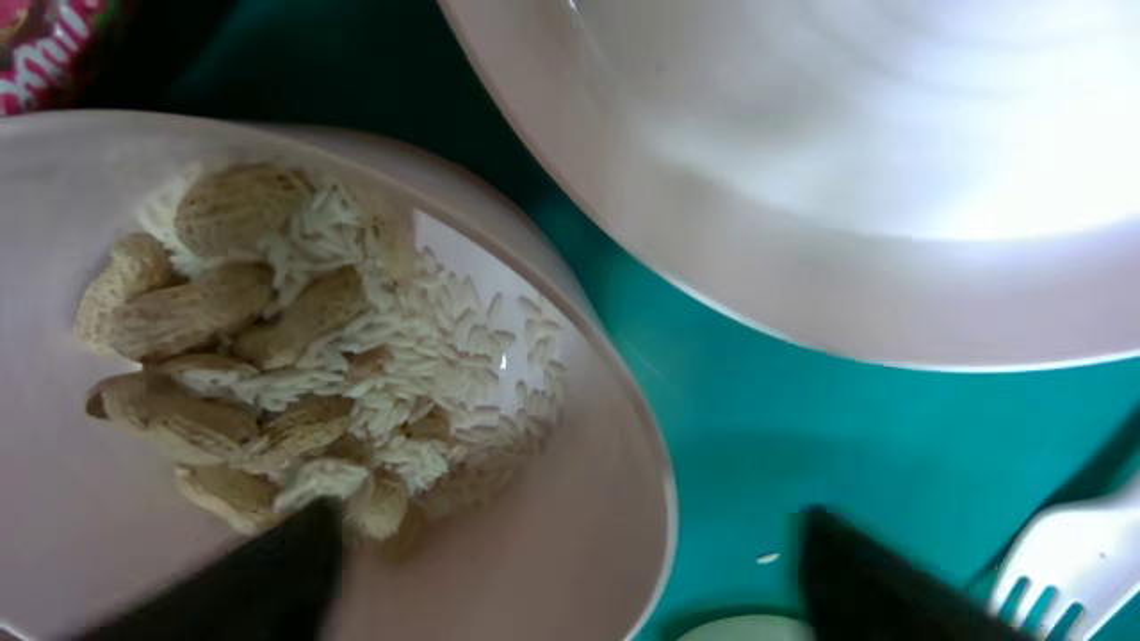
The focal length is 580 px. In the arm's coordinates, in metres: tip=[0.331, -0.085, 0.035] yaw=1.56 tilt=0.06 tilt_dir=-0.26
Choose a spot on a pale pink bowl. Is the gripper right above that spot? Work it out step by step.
Pale pink bowl: pixel (588, 444)
Spot straight below the gripper: (569, 421)
Error right in the picture ≈ 0.003 m
Error up in the picture ≈ -0.002 m
Picture right, in the arm's axes = (cos(yaw), sin(yaw)) = (cos(1.56), sin(1.56)) = (0.011, 1.000)
Picture up, in the arm's axes = (-sin(yaw), cos(yaw)) = (-1.000, 0.011)
Move = error right × picture right + error up × picture up = 0.003 × (0.011, 1.000) + (-0.002) × (-1.000, 0.011) = (0.002, 0.003) m
Goal = tip + move = (0.331, -0.085) + (0.002, 0.003) = (0.333, -0.082) m
Distance to move = √(0.002² + 0.003²) = 0.004 m
Lined up (within 0.02 m)? 0.004 < 0.02, so yes
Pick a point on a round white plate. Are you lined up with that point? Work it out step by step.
Round white plate: pixel (838, 161)
Spot straight below the gripper: (569, 421)
Error right in the picture ≈ 0.044 m
Error up in the picture ≈ 0.052 m
Picture right, in the arm's axes = (cos(yaw), sin(yaw)) = (cos(1.56), sin(1.56)) = (0.011, 1.000)
Picture up, in the arm's axes = (-sin(yaw), cos(yaw)) = (-1.000, 0.011)
Move = error right × picture right + error up × picture up = 0.044 × (0.011, 1.000) + 0.052 × (-1.000, 0.011) = (-0.052, 0.045) m
Goal = tip + move = (0.331, -0.085) + (-0.052, 0.045) = (0.279, -0.040) m
Distance to move = √((-0.052)² + 0.045²) = 0.069 m
Lined up (within 0.02 m)? 0.069 ≥ 0.02, so no
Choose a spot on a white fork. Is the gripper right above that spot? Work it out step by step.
White fork: pixel (1069, 545)
Spot straight below the gripper: (569, 421)
Error right in the picture ≈ 0.126 m
Error up in the picture ≈ -0.044 m
Picture right, in the arm's axes = (cos(yaw), sin(yaw)) = (cos(1.56), sin(1.56)) = (0.011, 1.000)
Picture up, in the arm's axes = (-sin(yaw), cos(yaw)) = (-1.000, 0.011)
Move = error right × picture right + error up × picture up = 0.126 × (0.011, 1.000) + (-0.044) × (-1.000, 0.011) = (0.045, 0.126) m
Goal = tip + move = (0.331, -0.085) + (0.045, 0.126) = (0.376, 0.041) m
Distance to move = √(0.045² + 0.126²) = 0.134 m
Lined up (within 0.02 m)? 0.134 ≥ 0.02, so no
